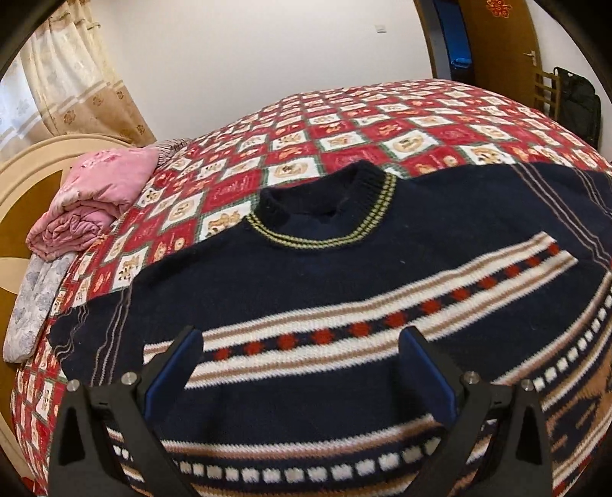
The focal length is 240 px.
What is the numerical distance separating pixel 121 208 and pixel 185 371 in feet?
2.249

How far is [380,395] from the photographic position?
11.0cm

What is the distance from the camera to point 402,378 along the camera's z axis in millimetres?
112

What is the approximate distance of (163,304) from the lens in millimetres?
211

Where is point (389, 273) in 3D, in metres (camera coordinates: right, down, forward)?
(0.068, 0.009, 0.166)

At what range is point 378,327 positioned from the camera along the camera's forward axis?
0.466 feet

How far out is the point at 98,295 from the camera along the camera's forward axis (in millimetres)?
294

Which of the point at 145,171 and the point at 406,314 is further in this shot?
the point at 145,171

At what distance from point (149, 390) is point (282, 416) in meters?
0.081

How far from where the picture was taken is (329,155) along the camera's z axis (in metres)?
0.347

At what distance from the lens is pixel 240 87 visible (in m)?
1.356

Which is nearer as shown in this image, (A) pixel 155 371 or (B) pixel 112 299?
(A) pixel 155 371

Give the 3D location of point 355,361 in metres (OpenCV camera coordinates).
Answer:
(0.034, 0.060, 0.129)

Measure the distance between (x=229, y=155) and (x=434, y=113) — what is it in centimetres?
50.0

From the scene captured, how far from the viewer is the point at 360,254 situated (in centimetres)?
18.8

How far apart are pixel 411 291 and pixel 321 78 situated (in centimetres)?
195.4

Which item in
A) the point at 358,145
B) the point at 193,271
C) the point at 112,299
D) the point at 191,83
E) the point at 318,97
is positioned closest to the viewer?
the point at 193,271
